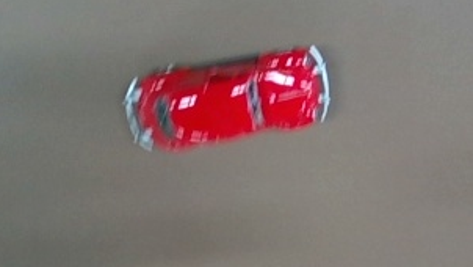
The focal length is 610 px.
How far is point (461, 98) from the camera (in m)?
0.378
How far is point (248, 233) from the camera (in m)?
0.404
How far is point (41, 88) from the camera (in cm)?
36.1
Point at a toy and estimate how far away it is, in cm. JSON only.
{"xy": [226, 101], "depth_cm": 34.3}
